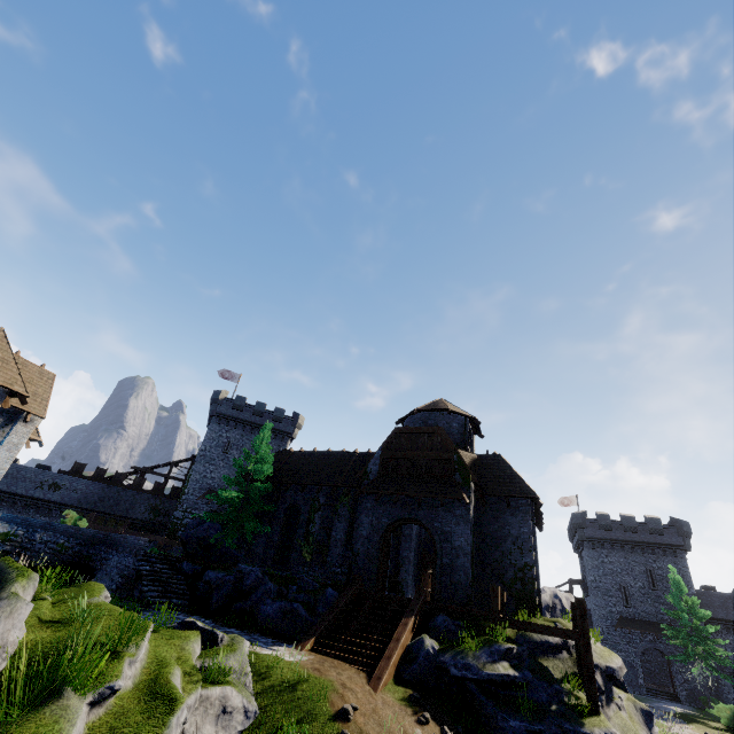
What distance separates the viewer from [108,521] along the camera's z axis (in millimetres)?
38250

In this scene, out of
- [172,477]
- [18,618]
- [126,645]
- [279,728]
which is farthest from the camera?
[172,477]

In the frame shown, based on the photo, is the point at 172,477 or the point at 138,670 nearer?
the point at 138,670

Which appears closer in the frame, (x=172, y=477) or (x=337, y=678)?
(x=337, y=678)

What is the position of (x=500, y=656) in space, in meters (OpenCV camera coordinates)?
(4.47, 9.68, 12.27)

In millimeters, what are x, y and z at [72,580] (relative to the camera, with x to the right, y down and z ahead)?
(-13739, 9990, 17141)

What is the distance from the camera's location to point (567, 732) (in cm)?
1091

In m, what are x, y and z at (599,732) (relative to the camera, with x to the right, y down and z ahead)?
(6.98, 10.98, 11.03)

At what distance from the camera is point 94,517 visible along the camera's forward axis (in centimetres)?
3738

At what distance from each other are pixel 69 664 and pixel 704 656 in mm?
45471

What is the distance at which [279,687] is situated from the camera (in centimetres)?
968

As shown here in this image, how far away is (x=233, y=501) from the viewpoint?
23797mm

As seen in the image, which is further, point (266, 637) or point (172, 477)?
point (172, 477)

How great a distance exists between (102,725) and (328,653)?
853 cm

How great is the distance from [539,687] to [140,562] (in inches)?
687

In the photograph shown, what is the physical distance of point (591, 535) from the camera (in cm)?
4494

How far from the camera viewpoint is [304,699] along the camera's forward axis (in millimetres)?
9508

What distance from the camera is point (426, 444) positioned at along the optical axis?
864 inches

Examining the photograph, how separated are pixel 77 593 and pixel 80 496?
122ft

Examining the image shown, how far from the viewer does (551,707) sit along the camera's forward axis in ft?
38.2

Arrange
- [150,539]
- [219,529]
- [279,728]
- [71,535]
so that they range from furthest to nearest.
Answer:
1. [150,539]
2. [219,529]
3. [71,535]
4. [279,728]

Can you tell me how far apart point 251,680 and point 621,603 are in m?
48.0

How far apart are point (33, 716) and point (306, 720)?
624cm
